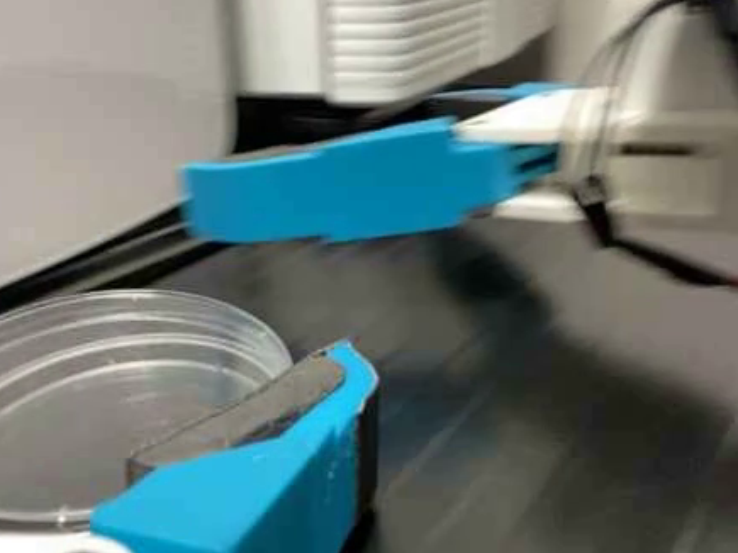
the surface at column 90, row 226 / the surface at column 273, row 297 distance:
0.090 m.
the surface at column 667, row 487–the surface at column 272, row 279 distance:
0.160 m.
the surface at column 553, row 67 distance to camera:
0.664 m.
